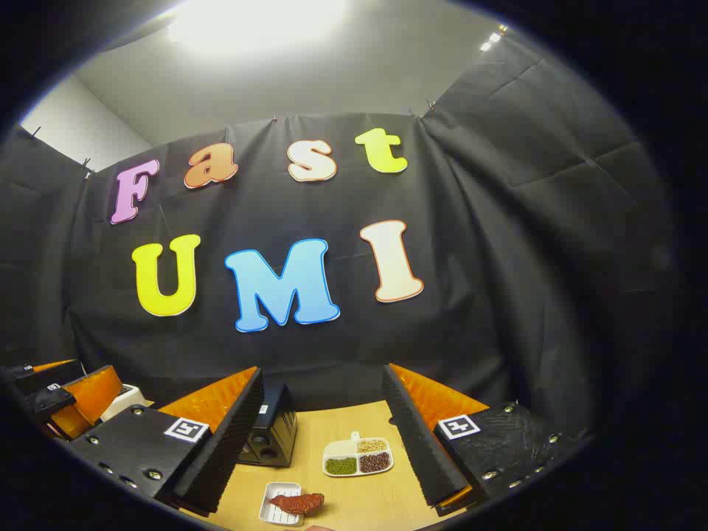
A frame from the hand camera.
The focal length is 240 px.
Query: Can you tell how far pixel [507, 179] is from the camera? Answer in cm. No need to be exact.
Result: I'd estimate 63 centimeters.
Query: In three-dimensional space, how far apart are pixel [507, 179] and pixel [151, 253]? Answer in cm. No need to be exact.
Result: Roughly 129 centimeters in a straight line.
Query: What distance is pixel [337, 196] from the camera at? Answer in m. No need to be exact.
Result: It's 0.80 meters away.
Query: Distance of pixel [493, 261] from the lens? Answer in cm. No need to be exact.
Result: Close to 74 centimeters.
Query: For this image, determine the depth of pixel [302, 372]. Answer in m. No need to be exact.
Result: Depth: 0.67 meters.
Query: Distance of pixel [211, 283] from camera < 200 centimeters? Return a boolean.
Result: True
